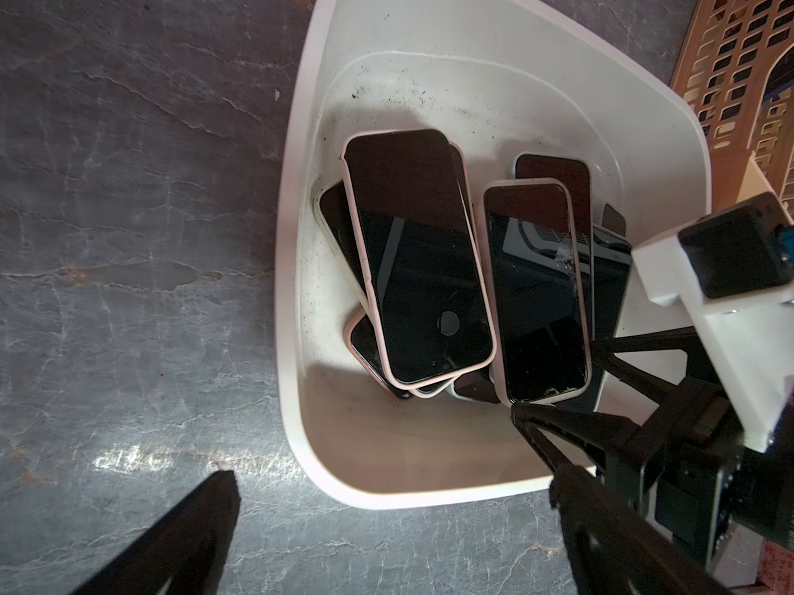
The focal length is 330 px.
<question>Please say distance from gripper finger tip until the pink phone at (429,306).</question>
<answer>0.122 metres.</answer>
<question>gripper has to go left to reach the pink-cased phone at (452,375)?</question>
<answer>No.</answer>
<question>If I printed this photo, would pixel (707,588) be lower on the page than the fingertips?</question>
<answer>Yes.</answer>
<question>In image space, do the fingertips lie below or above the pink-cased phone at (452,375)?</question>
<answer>Below.</answer>
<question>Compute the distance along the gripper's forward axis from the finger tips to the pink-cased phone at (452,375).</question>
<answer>0.101 metres.</answer>
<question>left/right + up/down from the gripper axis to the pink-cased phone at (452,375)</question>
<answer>Right by 0.034 metres / down by 0.046 metres.</answer>
